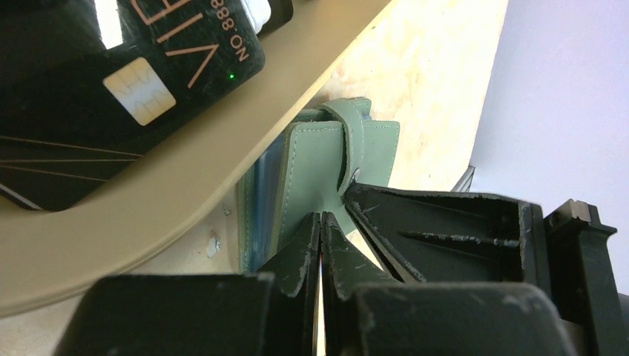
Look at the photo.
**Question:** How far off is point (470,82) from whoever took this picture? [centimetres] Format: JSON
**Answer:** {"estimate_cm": 43.5}

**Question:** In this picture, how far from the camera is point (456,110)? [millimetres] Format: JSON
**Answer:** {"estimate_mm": 414}

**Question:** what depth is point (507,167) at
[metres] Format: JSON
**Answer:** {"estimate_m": 0.658}

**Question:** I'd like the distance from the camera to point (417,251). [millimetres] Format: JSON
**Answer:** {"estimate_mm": 141}

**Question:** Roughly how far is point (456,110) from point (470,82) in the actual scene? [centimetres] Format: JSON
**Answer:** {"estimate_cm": 5.6}

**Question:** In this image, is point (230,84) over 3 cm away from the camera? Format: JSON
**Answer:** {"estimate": true}

